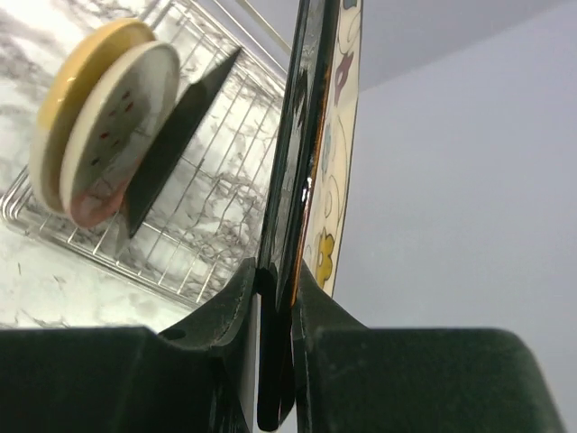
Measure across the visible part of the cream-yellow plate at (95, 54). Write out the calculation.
Actual span ≈ 16.6 cm
Edges: (33, 192), (126, 19)
Span in pixels = sqrt((126 - 33)^2 + (192 - 19)^2) = 196 px
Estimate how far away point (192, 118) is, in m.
0.292
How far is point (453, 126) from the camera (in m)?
0.456
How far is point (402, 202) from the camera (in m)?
0.467
